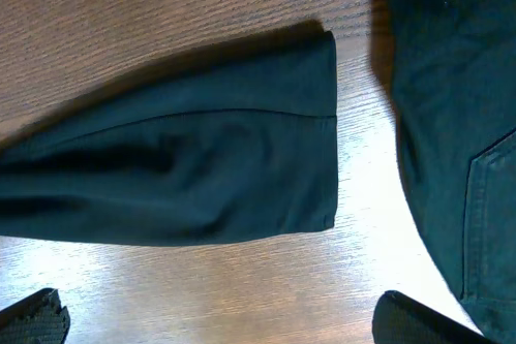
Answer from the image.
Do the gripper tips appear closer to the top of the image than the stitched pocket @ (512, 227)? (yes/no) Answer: no
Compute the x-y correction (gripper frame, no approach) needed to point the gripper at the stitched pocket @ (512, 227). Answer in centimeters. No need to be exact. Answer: right: 18 centimeters, down: 4 centimeters
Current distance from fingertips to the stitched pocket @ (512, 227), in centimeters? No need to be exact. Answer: approx. 22 centimeters
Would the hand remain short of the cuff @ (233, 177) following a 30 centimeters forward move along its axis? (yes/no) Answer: no
